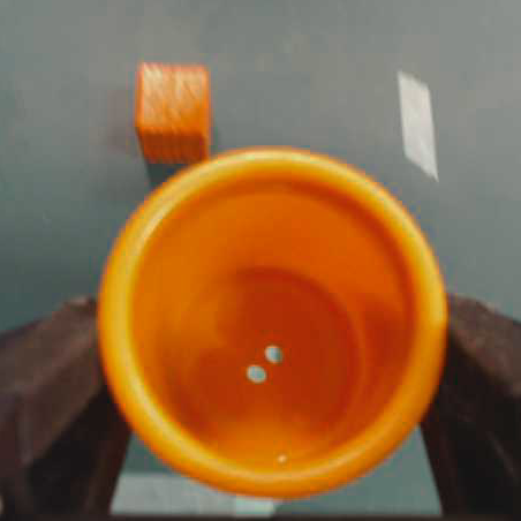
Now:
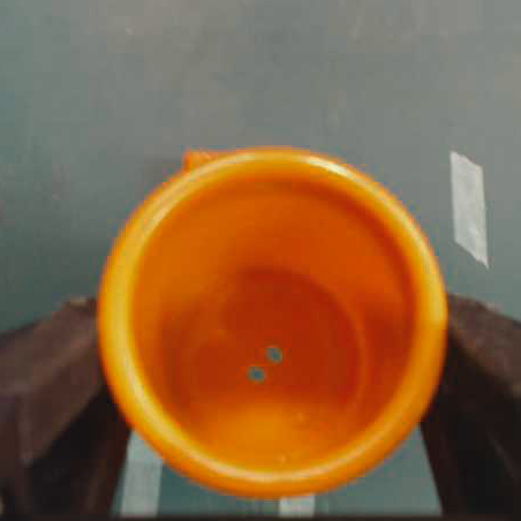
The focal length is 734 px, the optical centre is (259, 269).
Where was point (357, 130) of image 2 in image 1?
[309, 59]
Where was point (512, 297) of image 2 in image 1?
[462, 207]
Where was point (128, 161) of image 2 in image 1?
[88, 91]
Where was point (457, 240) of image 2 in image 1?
[408, 156]
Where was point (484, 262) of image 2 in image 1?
[434, 178]
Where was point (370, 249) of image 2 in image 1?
moved
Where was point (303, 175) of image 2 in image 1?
moved
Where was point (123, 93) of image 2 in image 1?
[83, 30]
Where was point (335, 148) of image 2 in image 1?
[288, 74]
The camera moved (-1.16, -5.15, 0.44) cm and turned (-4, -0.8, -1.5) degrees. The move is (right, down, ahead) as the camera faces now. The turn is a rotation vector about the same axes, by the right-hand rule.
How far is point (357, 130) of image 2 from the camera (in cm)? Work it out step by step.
In image 1: (309, 59)
Lens distortion: small
Corrected for the turn = (309, 59) rotated by (4, 0.8, 1.5) degrees = (327, 4)
Disparity in y = 4 - 130 = -126 px
Pixels from centre = 4 - 269 = -265 px
Depth = (focal length * move down - pixels from centre * move ahead) / disparity = (734 * (-5.15) - (-265) * 0.44) / (-126) = (-3780.1 - (-116.6)) / (-126) = -3663.5 / (-126) = 29.1 cm
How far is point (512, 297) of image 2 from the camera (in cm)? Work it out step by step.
In image 1: (462, 207)
Lens distortion: small
Corrected for the turn = (462, 207) rotated by (4, 0.8, 1.5) degrees = (477, 160)
Disparity in y = 160 - 297 = -137 px
Pixels from centre = 160 - 269 = -109 px
Depth = (focal length * move down - pixels from centre * move ahead) / disparity = (734 * (-5.15) - (-109) * 0.44) / (-137) = (-3780.1 - (-47.96)) / (-137) = -3732.14 / (-137) = 27.2 cm
